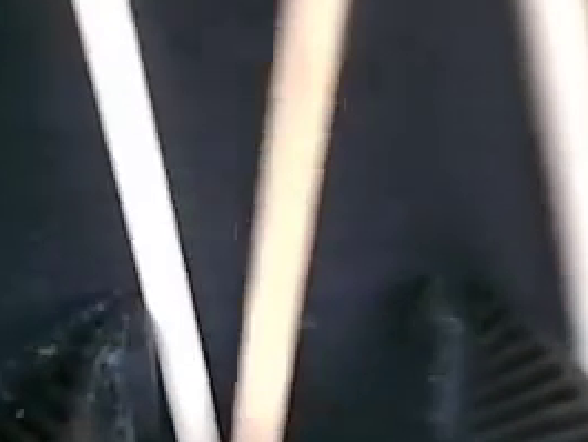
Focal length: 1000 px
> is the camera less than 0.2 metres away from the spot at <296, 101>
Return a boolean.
True
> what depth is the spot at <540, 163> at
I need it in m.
Roughly 0.113 metres.
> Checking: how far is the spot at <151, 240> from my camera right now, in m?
Close to 0.117 metres.
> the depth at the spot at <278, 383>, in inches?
5.0 inches.
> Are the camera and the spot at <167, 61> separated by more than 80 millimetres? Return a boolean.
True
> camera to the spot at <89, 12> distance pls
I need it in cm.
About 10.2 centimetres from the camera.
